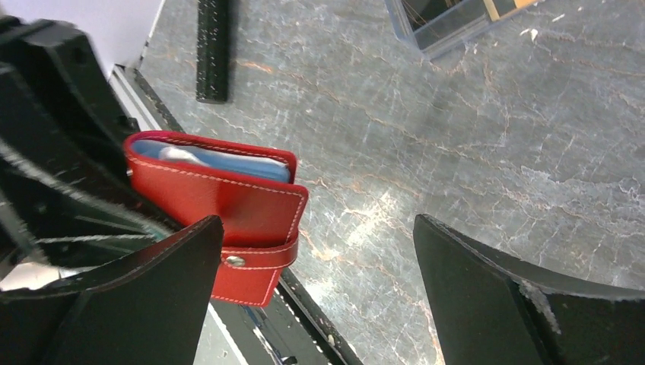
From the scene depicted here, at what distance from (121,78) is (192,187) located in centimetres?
62.6

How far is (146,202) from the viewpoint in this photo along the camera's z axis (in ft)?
0.489

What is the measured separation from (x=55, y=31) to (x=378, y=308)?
321 millimetres

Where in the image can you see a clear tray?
(437, 34)

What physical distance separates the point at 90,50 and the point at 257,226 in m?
0.104

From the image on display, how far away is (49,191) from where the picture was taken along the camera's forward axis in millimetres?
143

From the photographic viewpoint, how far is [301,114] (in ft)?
1.262

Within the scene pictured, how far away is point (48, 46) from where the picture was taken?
12.4 centimetres

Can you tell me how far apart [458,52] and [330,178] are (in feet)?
0.568

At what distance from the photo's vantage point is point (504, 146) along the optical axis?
268mm

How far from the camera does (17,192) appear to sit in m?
0.130

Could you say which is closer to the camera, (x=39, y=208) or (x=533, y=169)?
(x=39, y=208)

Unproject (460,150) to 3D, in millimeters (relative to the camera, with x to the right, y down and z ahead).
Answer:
(122, -29, 287)

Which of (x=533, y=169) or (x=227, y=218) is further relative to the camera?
(x=533, y=169)

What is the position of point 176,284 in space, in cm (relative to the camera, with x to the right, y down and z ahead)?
(-4.5, 3.1, 10.1)

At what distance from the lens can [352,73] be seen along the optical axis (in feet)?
1.135

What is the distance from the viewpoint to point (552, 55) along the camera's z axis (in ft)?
0.815

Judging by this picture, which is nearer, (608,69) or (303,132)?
(608,69)
